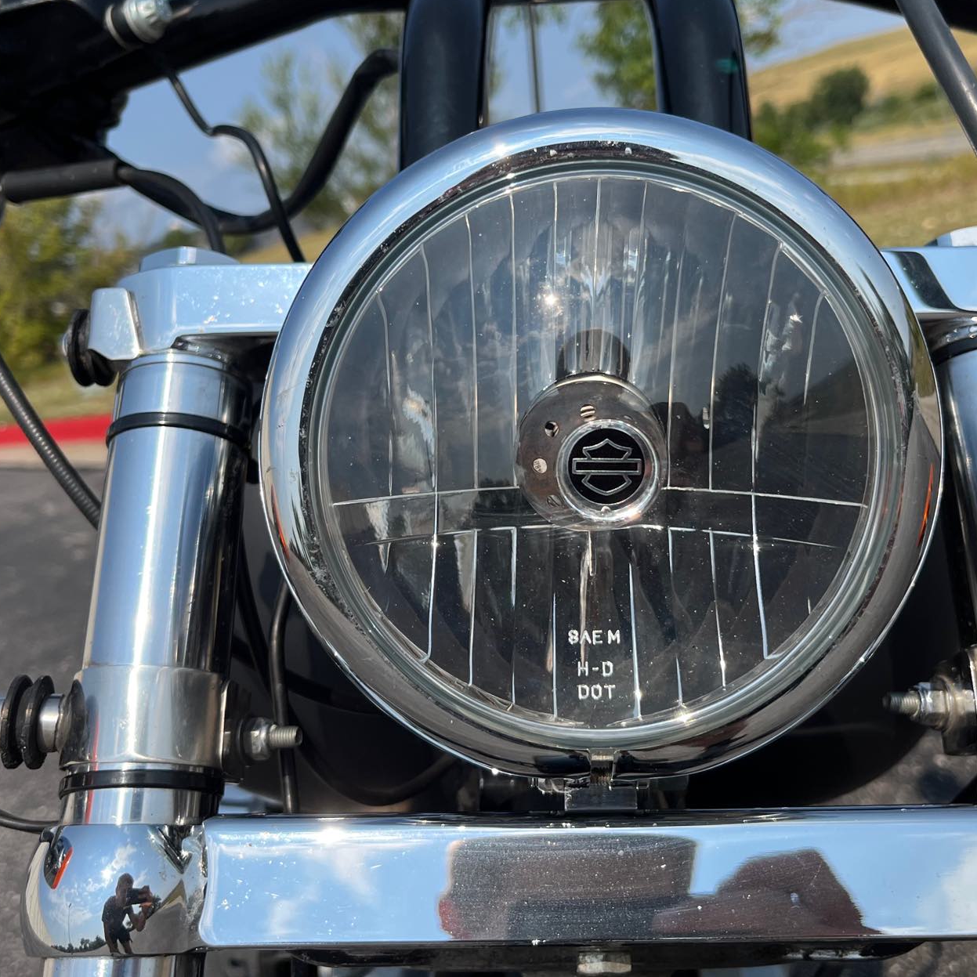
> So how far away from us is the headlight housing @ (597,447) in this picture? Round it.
From the viewpoint of this photo, the headlight housing @ (597,447) is 39 centimetres away.
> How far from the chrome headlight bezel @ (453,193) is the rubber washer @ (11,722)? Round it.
The distance of the rubber washer @ (11,722) from the chrome headlight bezel @ (453,193) is about 20 centimetres.
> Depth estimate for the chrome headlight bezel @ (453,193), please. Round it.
Along the camera's viewing axis, the chrome headlight bezel @ (453,193) is 40 centimetres out.
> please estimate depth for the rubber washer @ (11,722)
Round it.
The estimated depth of the rubber washer @ (11,722) from the camera is 44 centimetres.
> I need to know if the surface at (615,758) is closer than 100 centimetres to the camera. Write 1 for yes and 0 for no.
1
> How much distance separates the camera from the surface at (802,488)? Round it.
The image puts the surface at (802,488) at a depth of 41 centimetres.
